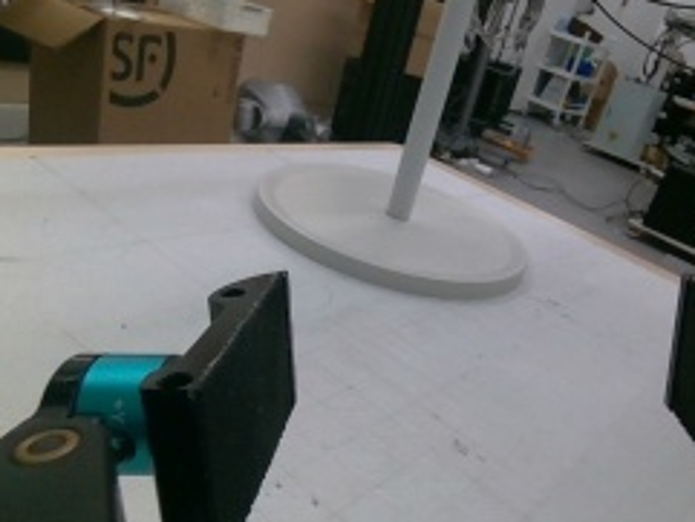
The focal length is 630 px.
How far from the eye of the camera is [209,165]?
0.507 m

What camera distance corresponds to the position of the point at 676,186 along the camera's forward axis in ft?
9.320

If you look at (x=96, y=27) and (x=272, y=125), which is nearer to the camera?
(x=96, y=27)

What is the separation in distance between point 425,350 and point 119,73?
161.7 cm

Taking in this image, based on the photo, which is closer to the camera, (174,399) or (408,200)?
(174,399)

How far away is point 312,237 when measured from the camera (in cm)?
39.7

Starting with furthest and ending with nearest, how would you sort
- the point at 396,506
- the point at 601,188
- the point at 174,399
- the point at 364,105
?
1. the point at 601,188
2. the point at 364,105
3. the point at 396,506
4. the point at 174,399

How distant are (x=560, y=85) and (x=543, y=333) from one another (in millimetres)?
4654

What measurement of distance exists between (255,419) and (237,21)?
204.4 cm

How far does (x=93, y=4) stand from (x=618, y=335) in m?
1.735

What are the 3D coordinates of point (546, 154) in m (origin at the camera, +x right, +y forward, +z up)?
(1.341, 4.117, 0.719)

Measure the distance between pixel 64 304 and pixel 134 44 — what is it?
1.598m

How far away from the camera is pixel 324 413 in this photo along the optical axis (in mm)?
263

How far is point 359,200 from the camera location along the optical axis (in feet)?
1.595

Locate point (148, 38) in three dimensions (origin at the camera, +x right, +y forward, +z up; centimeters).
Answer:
(-51.7, 175.2, 58.5)

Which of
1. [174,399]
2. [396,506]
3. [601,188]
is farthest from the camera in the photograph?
[601,188]

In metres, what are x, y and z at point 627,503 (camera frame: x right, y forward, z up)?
(0.119, 0.251, -0.104)

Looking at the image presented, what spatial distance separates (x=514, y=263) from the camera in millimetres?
444

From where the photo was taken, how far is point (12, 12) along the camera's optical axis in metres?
1.694

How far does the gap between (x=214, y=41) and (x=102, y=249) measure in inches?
68.54

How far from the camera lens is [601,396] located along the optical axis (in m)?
0.327

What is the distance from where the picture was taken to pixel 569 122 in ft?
15.201

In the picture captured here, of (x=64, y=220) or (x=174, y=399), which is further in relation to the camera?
(x=64, y=220)
